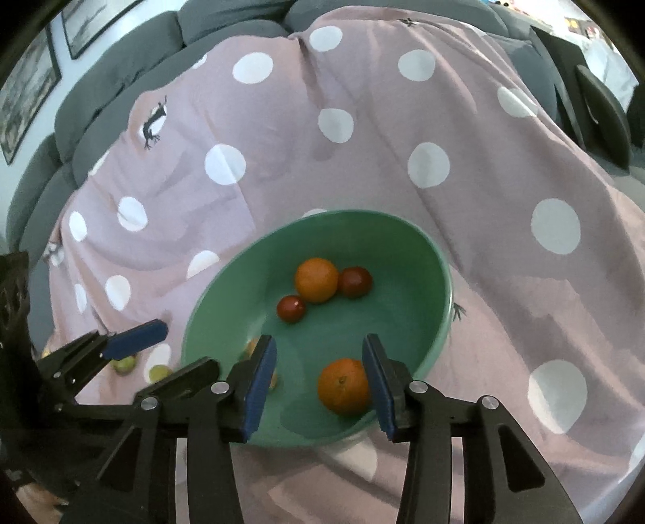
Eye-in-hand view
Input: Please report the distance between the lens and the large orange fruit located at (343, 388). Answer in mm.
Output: 150 mm
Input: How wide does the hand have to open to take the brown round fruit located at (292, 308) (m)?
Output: 0.030 m
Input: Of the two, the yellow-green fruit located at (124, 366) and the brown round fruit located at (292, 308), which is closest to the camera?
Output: the brown round fruit
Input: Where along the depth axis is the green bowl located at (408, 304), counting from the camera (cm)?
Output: 19.9 cm
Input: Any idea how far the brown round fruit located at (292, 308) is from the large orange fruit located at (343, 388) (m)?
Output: 0.112 m
